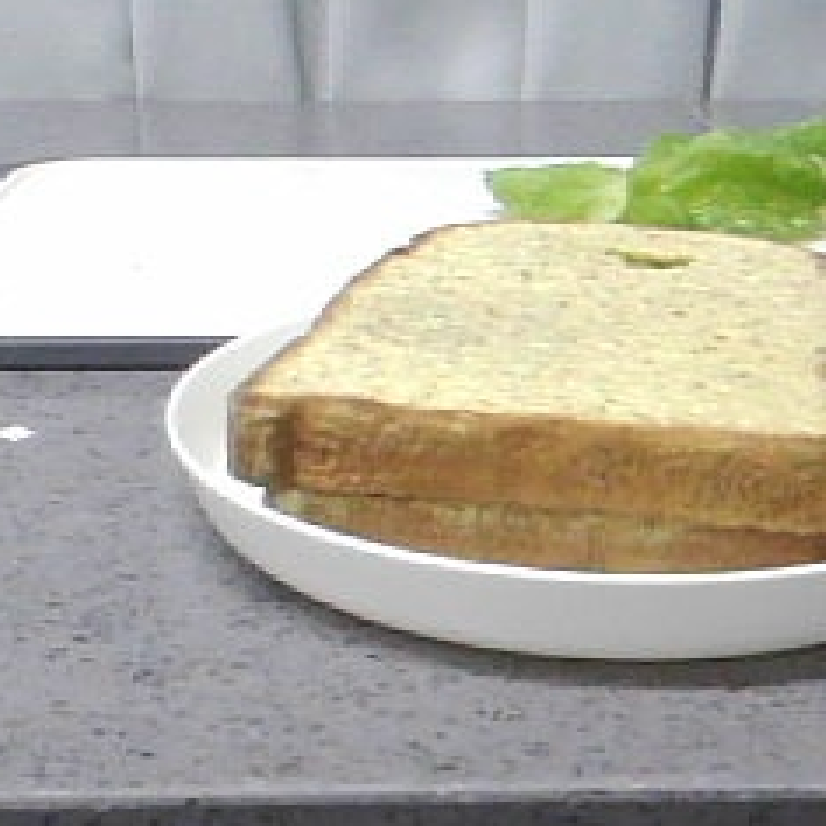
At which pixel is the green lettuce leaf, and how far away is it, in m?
(768, 173), 0.542 m
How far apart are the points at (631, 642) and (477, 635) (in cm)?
2.6
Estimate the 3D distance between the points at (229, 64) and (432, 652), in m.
0.607
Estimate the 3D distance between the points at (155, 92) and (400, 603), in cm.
61.5
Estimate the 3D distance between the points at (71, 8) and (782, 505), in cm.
64.0
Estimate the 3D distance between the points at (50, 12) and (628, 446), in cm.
62.6
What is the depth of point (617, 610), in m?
0.281
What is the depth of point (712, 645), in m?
0.285
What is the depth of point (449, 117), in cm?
85.6
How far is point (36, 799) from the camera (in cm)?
26.1
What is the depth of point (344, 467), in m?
0.310
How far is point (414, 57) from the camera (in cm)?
84.6
